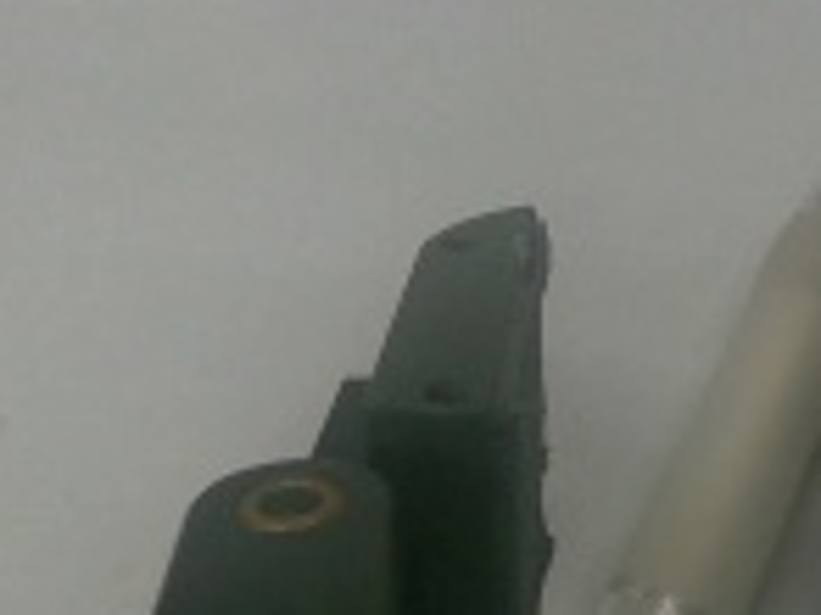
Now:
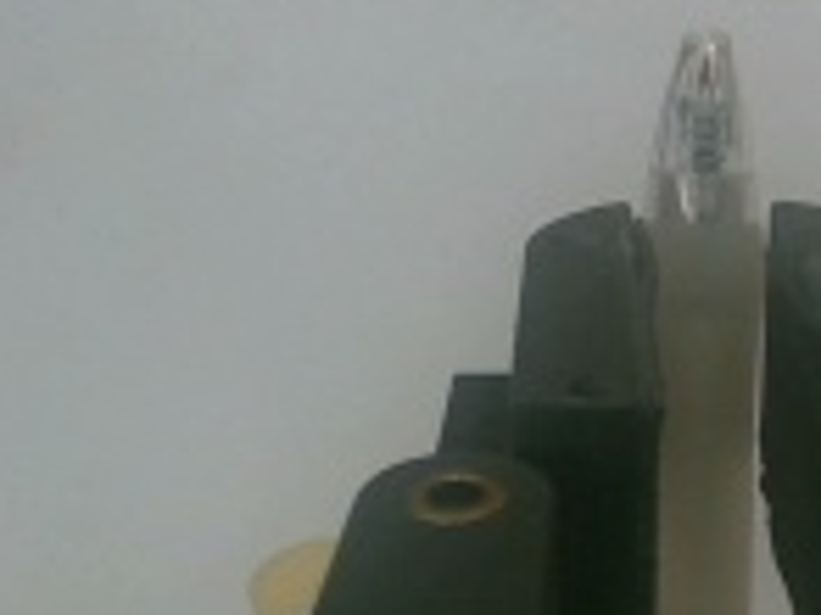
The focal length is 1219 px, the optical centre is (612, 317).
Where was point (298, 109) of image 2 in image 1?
out of view
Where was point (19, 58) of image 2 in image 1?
out of view
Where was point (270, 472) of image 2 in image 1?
out of view
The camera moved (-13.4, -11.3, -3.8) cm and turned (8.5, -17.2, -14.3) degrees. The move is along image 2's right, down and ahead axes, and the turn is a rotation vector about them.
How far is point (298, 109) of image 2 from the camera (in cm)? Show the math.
Same point in image 1: out of view, so can't triangulate
Estimated depth ≈ 32.3 cm
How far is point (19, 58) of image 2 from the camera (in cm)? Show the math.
Same point in image 1: out of view, so can't triangulate
Estimated depth ≈ 35.2 cm
